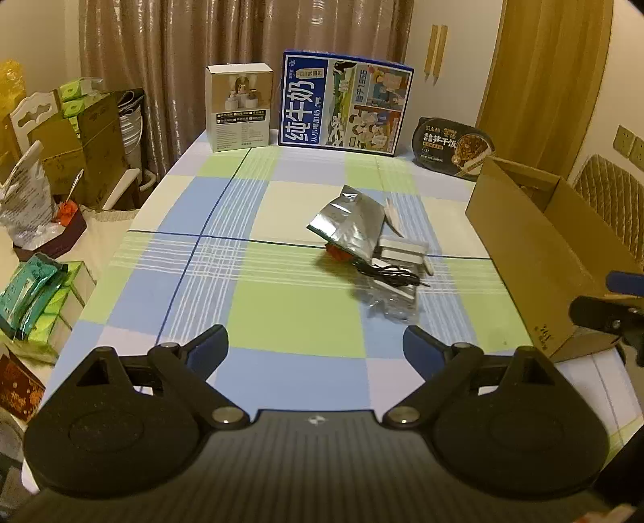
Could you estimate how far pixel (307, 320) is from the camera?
about 32.6 cm
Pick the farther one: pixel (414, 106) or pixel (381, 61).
pixel (414, 106)
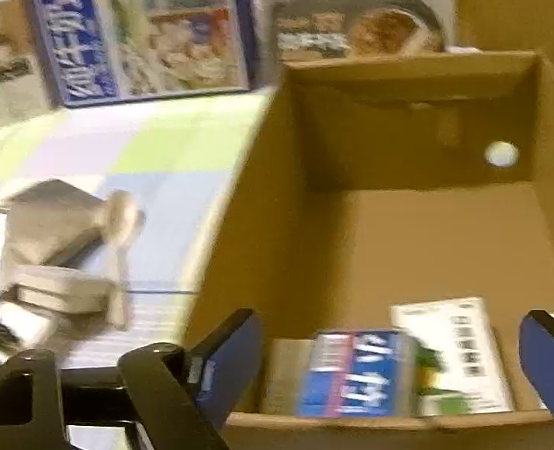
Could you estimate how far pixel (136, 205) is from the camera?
about 54.8 cm
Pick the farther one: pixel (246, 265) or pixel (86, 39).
pixel (86, 39)
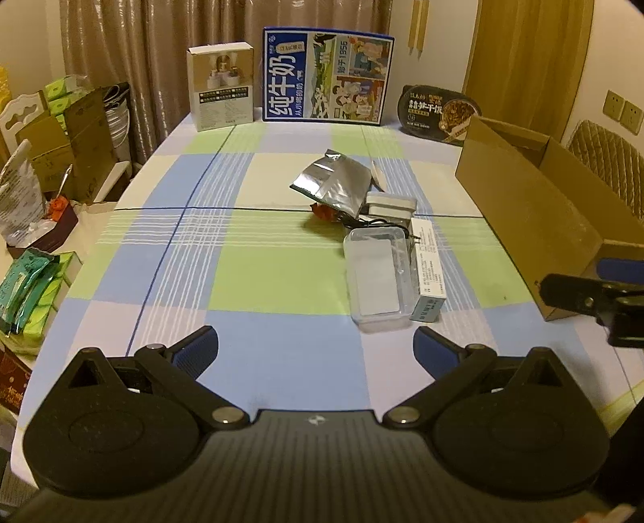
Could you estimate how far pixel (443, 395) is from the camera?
about 6.6 cm
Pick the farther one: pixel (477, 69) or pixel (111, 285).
pixel (477, 69)
